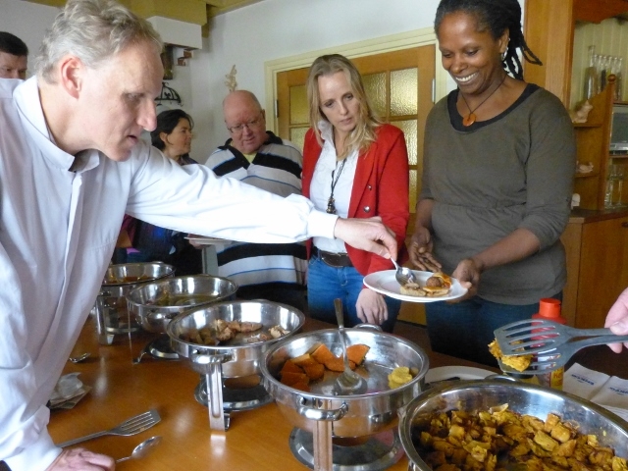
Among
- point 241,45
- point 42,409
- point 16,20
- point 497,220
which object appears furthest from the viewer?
point 241,45

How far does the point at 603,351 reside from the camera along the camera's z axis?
322cm

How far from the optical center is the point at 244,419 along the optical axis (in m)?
1.11

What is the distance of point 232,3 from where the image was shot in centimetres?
416

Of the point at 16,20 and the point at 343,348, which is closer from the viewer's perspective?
the point at 343,348

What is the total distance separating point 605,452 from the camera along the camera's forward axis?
83 centimetres

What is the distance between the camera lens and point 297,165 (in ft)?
7.65

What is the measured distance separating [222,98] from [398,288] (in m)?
3.61

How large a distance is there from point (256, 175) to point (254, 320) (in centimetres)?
95

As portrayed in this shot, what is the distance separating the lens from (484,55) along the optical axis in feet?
4.68

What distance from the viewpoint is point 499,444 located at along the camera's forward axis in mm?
909

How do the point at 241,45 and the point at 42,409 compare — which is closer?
the point at 42,409

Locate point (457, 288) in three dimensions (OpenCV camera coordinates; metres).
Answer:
(0.38, 0.14, 1.33)

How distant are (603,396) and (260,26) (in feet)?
12.6

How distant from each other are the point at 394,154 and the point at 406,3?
199 centimetres

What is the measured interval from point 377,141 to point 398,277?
0.50m

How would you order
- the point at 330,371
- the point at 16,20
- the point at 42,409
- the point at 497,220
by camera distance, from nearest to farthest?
the point at 42,409 < the point at 330,371 < the point at 497,220 < the point at 16,20

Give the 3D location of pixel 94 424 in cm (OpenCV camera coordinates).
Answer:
(-48, 41, 111)

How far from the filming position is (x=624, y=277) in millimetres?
3373

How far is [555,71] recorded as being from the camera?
288 centimetres

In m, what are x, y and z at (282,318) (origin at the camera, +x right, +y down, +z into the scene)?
(-0.09, 0.23, 1.38)

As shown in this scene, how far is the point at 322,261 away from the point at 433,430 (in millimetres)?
1008

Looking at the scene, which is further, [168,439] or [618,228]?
[618,228]
